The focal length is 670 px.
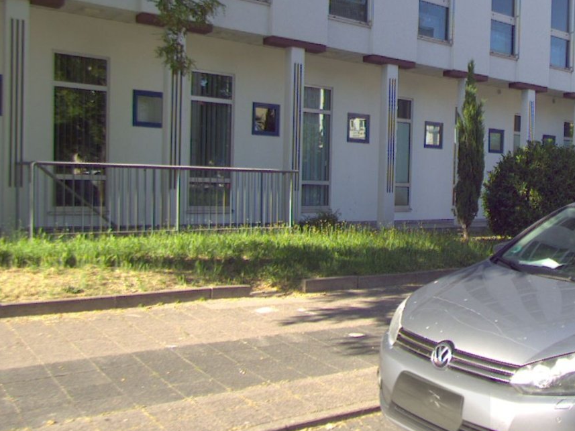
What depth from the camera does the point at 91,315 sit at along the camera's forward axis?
660 cm

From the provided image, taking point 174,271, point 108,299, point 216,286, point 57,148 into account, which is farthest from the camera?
point 57,148

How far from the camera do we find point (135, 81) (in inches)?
505

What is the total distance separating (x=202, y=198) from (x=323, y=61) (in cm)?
395

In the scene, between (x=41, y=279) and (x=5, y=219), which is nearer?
(x=41, y=279)

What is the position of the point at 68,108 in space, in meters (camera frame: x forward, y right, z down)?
(13.05, -3.90, -1.88)

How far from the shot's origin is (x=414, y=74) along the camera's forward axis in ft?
53.0

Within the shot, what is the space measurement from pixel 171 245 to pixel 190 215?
13.6 ft

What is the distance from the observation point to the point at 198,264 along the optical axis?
8.29 m

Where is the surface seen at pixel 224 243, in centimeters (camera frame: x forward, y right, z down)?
(981, -85, 39)

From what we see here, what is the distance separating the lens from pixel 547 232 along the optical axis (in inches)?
177

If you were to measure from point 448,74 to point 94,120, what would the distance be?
845 cm

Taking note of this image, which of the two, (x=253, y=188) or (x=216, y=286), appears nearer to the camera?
(x=216, y=286)

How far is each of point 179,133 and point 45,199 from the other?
2524mm

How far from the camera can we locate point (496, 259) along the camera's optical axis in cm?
432

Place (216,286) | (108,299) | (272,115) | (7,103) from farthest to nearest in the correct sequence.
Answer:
(272,115)
(7,103)
(216,286)
(108,299)

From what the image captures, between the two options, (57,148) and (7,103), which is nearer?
(7,103)

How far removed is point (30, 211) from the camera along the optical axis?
1198 cm

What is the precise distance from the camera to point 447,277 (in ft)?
13.6

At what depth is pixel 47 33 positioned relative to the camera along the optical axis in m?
12.1

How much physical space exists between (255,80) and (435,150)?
5.25 m

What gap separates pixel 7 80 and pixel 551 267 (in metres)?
9.10

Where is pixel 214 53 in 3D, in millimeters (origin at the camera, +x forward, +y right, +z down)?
(13541, -1382, -3089)
